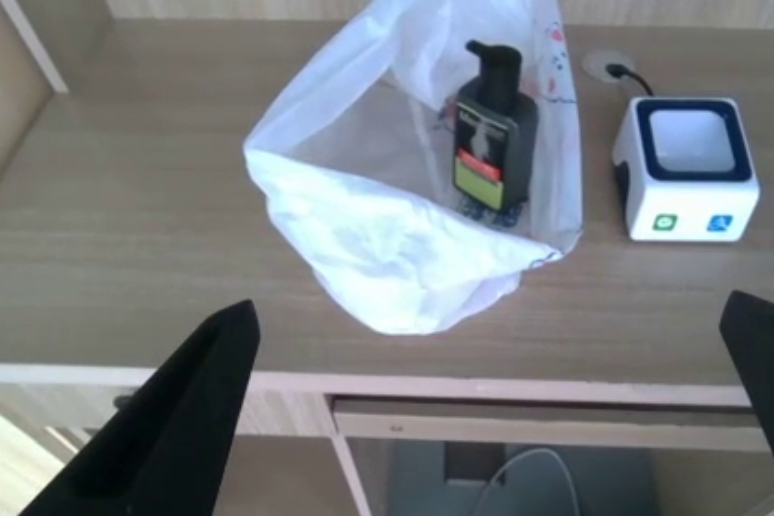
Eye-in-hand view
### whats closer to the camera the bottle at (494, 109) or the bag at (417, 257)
The bag

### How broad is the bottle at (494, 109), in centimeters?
Approximately 6 centimeters

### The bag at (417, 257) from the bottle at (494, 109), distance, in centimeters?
Approximately 15 centimeters

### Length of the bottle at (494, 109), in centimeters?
Approximately 13 centimeters

